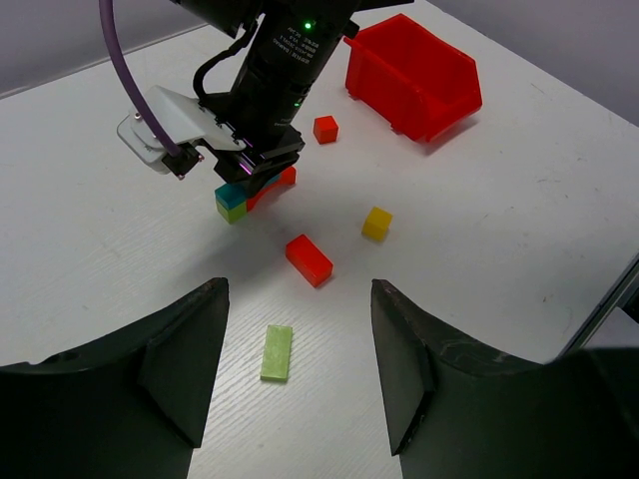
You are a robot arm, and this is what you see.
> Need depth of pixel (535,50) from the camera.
704 millimetres from the camera.
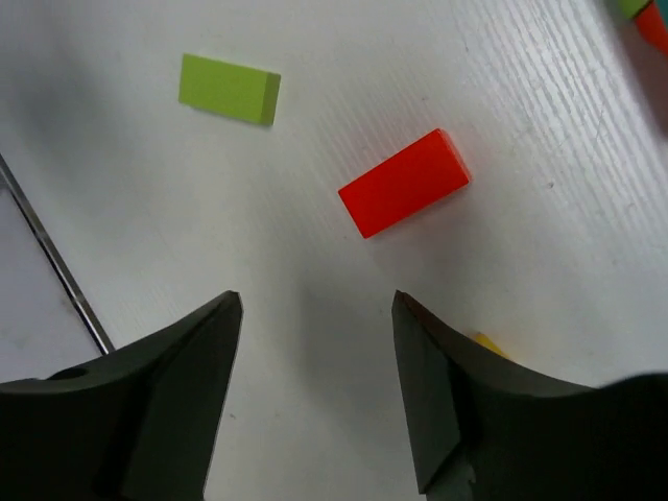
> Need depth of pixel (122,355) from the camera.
88 millimetres from the camera.
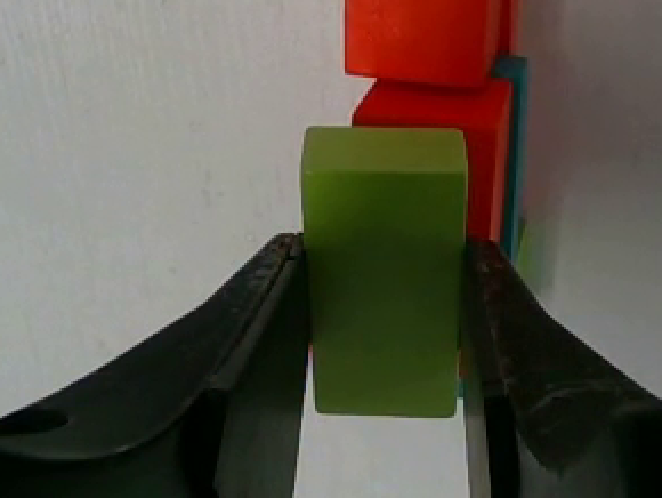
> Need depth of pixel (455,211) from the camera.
135 millimetres from the camera.
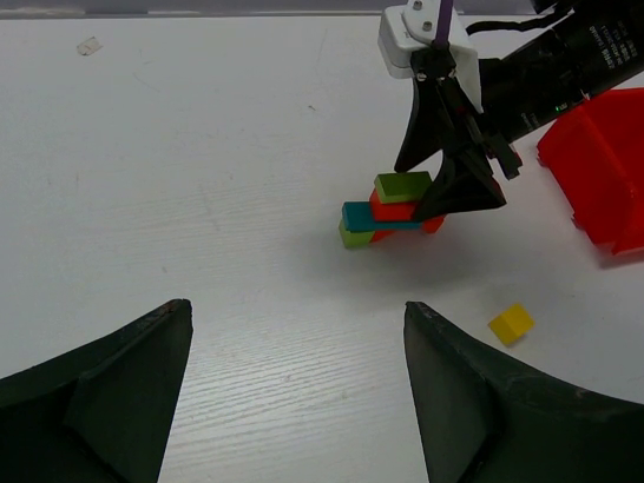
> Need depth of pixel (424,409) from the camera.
120 millimetres from the camera.
